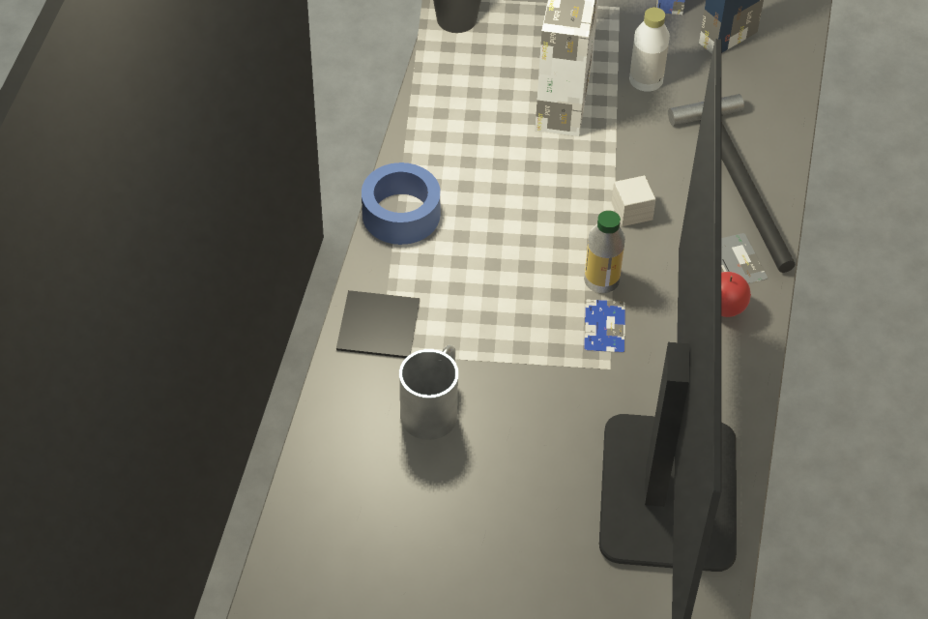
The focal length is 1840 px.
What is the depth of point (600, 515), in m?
2.300
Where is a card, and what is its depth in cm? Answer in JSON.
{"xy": [740, 258], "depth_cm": 256.5}
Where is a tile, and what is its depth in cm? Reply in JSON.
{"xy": [378, 324], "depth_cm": 248.0}
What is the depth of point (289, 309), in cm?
358.9
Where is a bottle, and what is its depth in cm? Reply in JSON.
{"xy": [650, 51], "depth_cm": 269.6}
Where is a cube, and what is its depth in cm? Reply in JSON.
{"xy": [633, 200], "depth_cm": 256.7}
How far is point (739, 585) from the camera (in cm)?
225.1
